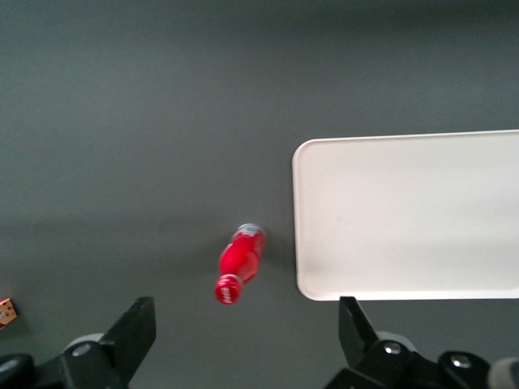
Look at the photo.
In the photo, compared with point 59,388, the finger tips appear higher.
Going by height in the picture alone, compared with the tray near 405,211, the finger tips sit lower.
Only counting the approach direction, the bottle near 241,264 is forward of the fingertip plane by 9.2 in.
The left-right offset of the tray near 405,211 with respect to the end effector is 9.2 in right.
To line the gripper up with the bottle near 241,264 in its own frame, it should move 0.8 in left and 2.6 in down.
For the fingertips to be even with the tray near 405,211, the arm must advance 13.5 in.
